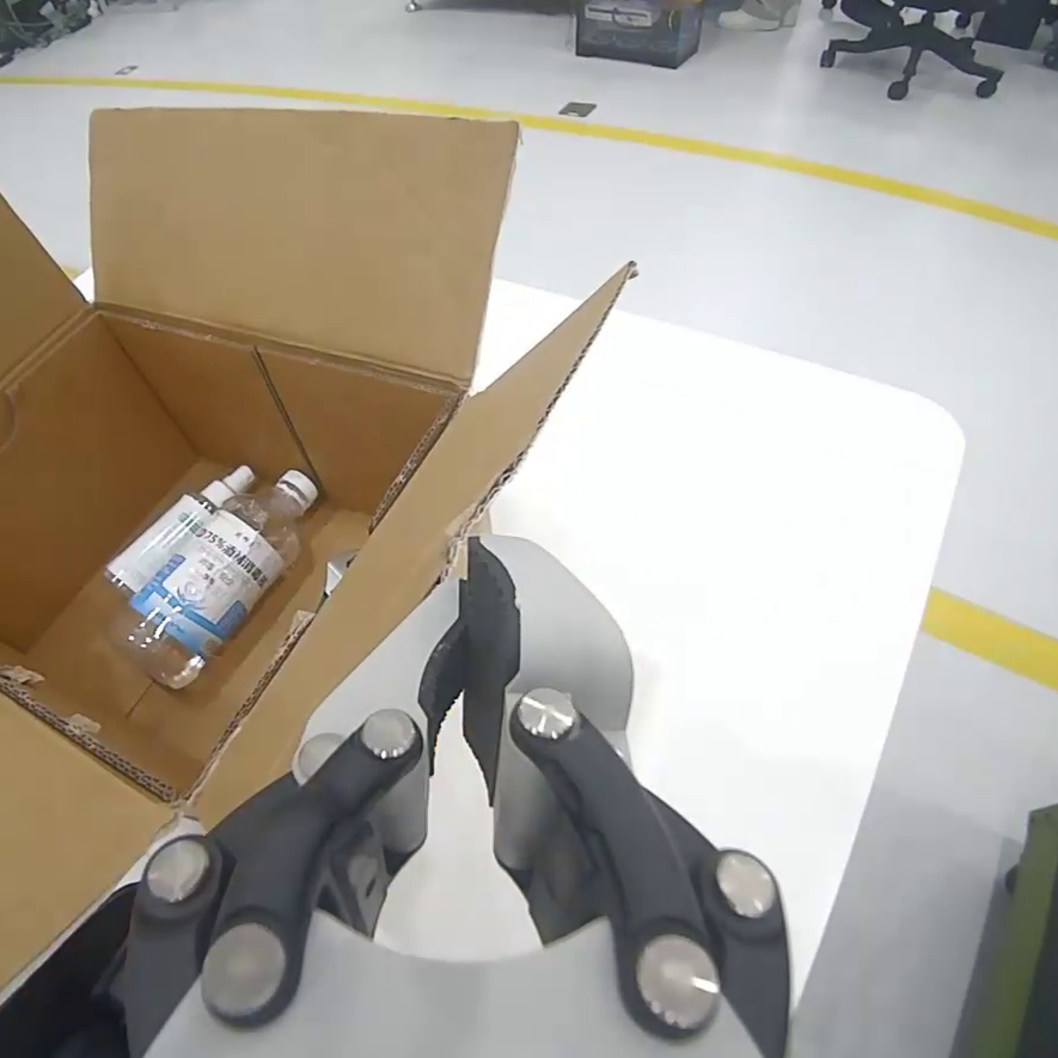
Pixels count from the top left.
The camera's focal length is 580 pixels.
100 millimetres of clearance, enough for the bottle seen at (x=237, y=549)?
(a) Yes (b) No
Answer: a
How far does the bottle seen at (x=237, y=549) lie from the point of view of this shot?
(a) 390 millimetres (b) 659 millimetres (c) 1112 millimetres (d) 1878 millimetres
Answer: a
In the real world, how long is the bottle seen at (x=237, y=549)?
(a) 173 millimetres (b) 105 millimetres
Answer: a
